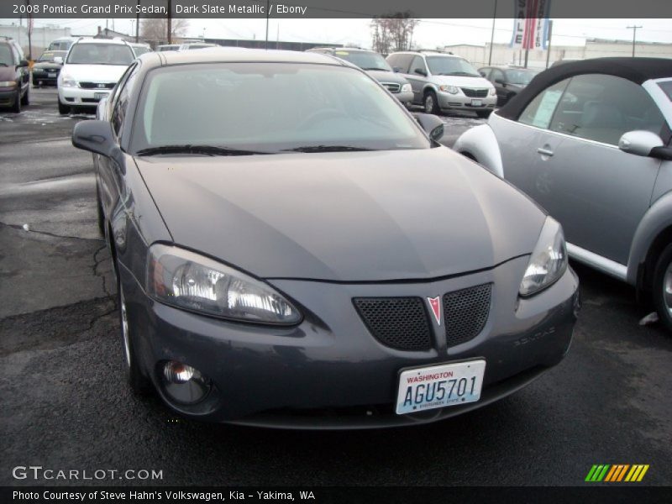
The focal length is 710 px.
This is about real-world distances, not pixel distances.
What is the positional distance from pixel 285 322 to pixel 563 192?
3001 millimetres

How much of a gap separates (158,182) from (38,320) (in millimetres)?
1547

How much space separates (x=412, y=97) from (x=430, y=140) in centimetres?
1501

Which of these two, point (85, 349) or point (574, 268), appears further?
point (574, 268)

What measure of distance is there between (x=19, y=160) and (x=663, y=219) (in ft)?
27.0

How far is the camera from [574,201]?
464 centimetres

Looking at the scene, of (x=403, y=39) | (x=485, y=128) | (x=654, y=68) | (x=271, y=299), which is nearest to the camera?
(x=271, y=299)

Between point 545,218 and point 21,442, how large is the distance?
2.31 m

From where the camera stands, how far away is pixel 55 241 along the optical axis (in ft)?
18.2

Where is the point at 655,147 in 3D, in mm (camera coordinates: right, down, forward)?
(1835, -600, 4047)

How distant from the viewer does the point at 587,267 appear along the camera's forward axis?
5316 millimetres

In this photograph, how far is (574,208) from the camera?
15.3ft

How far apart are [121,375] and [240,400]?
3.92ft

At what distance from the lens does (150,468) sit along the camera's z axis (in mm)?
2592

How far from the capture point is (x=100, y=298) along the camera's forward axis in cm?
434

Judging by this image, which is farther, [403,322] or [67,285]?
[67,285]

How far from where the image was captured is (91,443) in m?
2.73

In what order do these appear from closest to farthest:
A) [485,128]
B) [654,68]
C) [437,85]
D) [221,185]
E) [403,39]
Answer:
1. [221,185]
2. [654,68]
3. [485,128]
4. [437,85]
5. [403,39]

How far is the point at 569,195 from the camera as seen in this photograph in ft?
15.4

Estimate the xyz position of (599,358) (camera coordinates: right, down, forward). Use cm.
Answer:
(137, 55, 368)

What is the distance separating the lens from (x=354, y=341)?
90.8 inches

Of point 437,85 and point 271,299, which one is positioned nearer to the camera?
point 271,299

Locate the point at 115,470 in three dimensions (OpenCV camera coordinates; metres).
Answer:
(-0.81, 0.80, 2.57)
